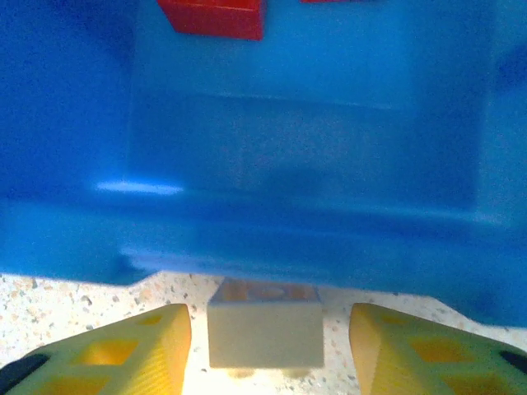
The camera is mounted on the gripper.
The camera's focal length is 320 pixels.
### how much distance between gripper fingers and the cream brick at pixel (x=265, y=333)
0.6 cm.

